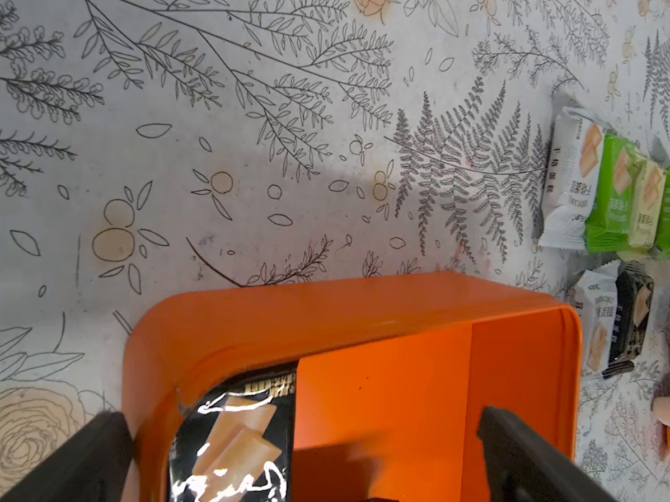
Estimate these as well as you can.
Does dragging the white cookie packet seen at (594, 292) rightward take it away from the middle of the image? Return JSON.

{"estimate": "yes"}

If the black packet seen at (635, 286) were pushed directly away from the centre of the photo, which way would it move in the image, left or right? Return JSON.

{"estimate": "right"}

